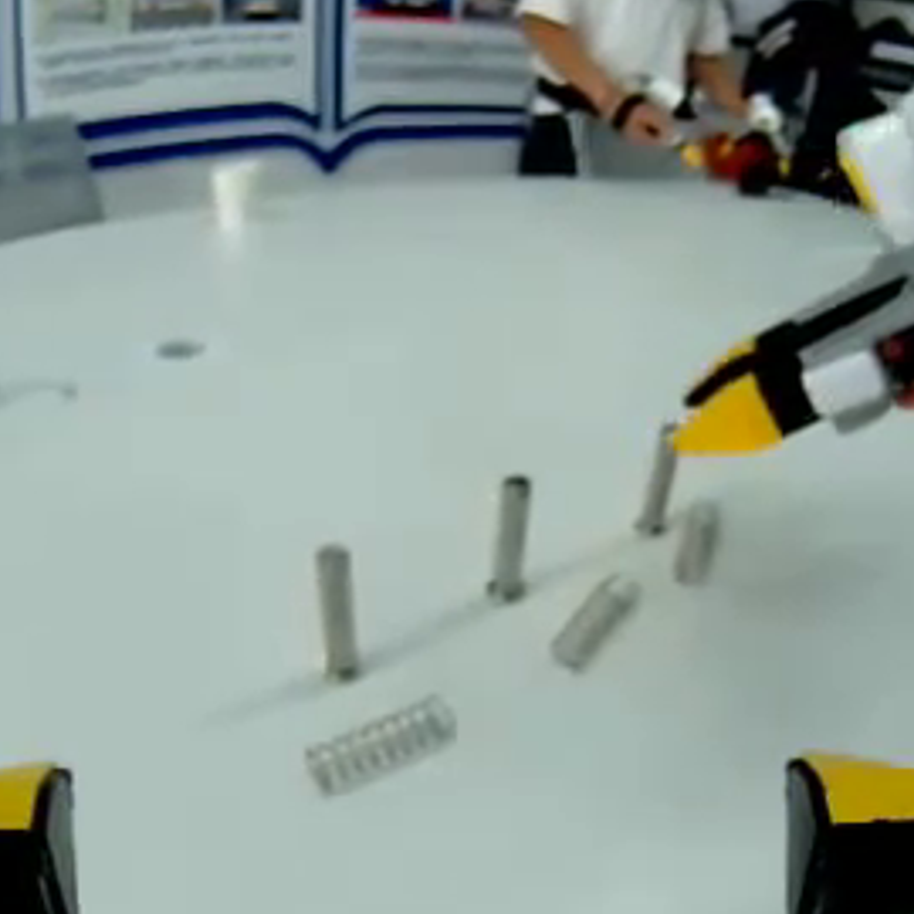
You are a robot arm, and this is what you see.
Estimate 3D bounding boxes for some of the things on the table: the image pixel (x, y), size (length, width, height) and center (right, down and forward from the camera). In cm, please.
- metal cylindrical rod: [333, 567], [1.2, 0.7, 5.8], [-4.2, 6.0, 25.2] cm

